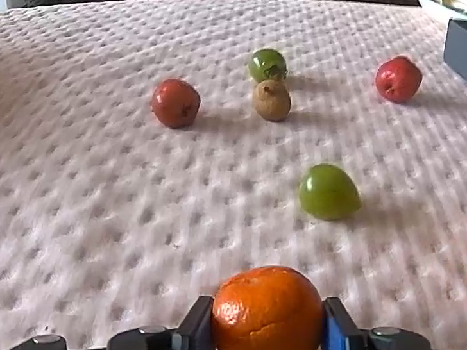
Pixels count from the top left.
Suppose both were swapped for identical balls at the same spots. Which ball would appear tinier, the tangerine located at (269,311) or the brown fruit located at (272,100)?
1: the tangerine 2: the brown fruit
2: the brown fruit
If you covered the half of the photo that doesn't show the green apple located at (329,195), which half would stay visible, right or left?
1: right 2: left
1: right
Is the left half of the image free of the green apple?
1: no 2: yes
2: yes
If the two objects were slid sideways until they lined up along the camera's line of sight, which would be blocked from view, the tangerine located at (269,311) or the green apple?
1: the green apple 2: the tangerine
1: the green apple
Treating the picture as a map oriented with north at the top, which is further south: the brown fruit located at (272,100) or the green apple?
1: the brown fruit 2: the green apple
2: the green apple
